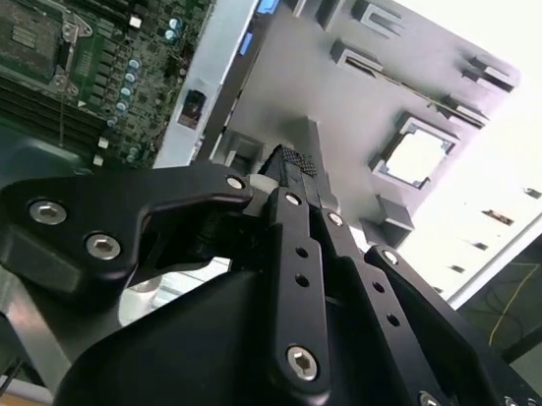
Distance of the bright square at pixel (419, 157) from the lens? Reply in plain English.

In camera coordinates, the bright square at pixel (419, 157) has a depth of 364 mm.

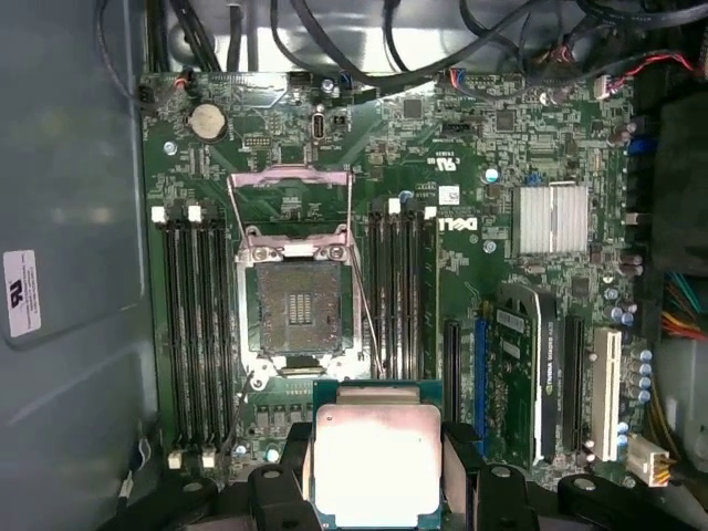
Distance of the cpu at pixel (375, 464) from the lens? Reply in plain English.

In camera coordinates, the cpu at pixel (375, 464) has a depth of 147 mm.

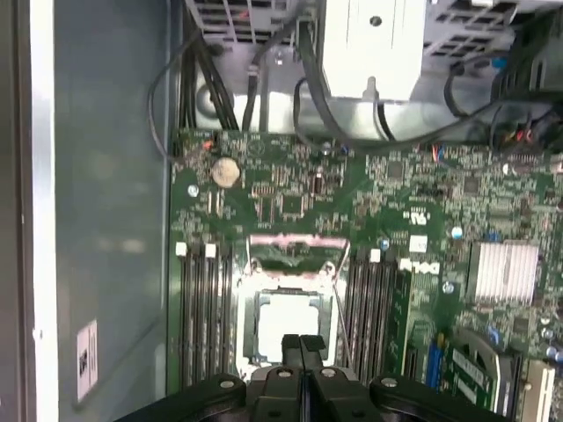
Distance of point (283, 279) from the lens? Reply in plain English.

In camera coordinates, point (283, 279) has a depth of 259 mm.

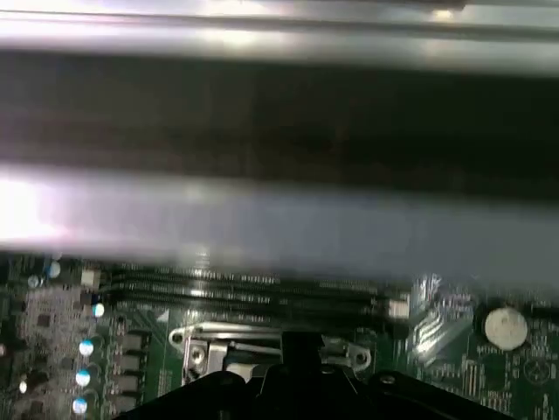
Distance of point (94, 302) from the lens? Reply in plain English.

In camera coordinates, point (94, 302) has a depth of 171 mm.

